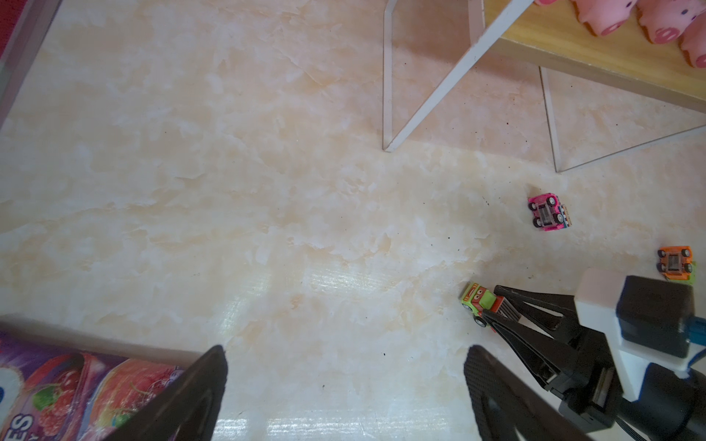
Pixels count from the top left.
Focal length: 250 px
Ignoring sideways offset, the pink-cabbed toy truck seen at (552, 219) is ahead of the fingertips along the tool axis by 22.8 cm.
Horizontally, the pink-cabbed toy truck seen at (552, 219) is offset from the gripper to the right.
